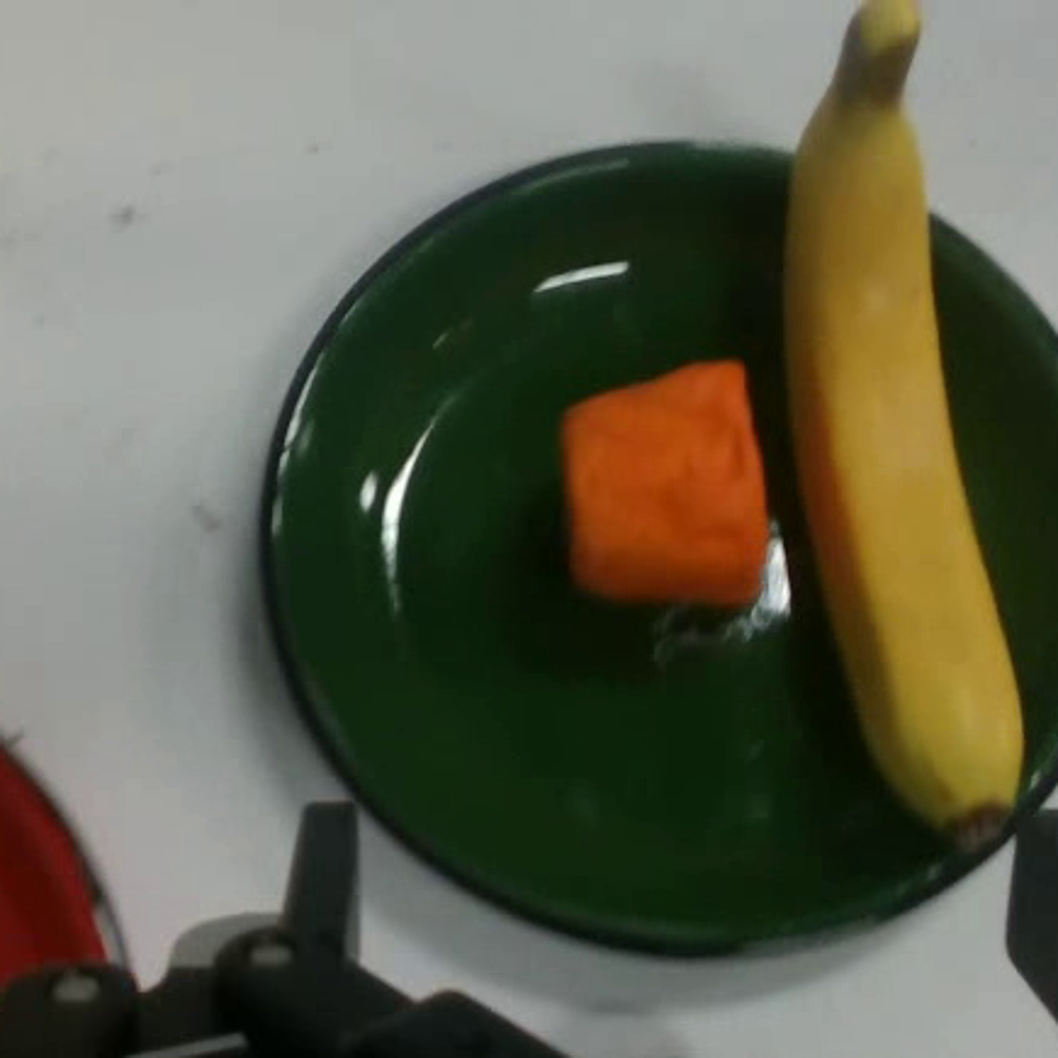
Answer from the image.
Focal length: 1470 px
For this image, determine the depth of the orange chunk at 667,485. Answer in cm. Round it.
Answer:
36 centimetres.
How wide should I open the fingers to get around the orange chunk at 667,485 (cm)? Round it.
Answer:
5 centimetres.
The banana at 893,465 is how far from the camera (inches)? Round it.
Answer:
15 inches.
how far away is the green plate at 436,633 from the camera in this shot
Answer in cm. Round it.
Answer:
40 centimetres.
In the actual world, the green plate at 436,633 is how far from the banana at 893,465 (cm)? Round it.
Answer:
13 centimetres.
